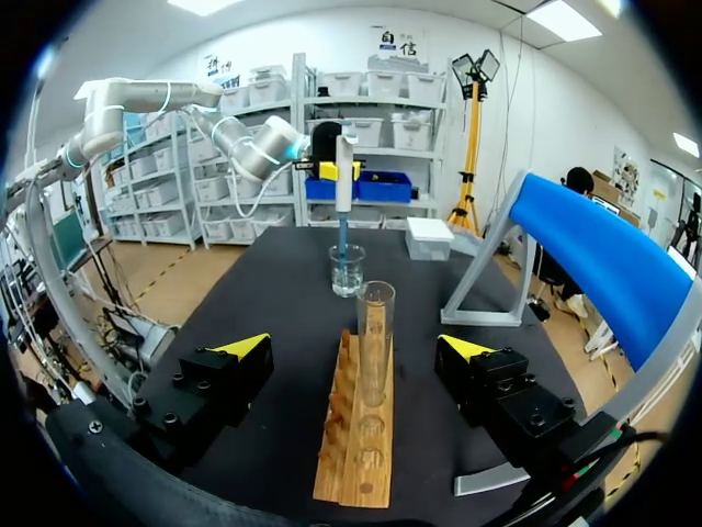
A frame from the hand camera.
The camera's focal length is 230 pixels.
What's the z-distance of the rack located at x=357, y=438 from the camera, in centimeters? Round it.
14 cm or so.
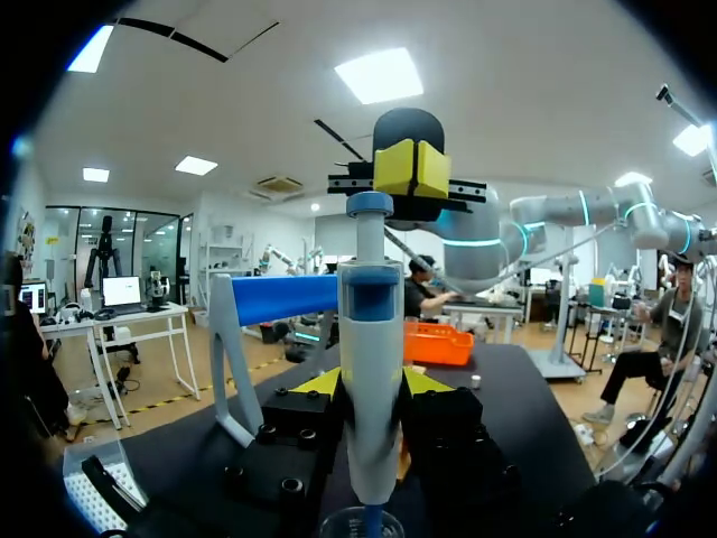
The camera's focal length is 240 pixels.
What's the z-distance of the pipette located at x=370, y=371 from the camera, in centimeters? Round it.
9 cm or so.
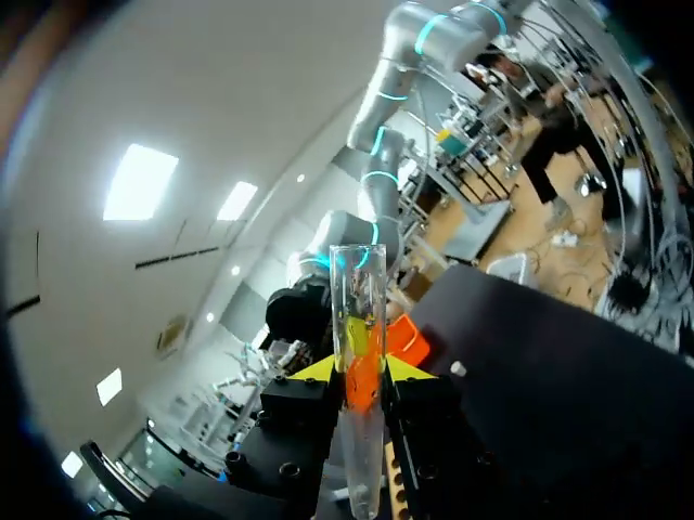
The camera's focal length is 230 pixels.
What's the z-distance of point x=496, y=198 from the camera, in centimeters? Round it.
239 cm or so.
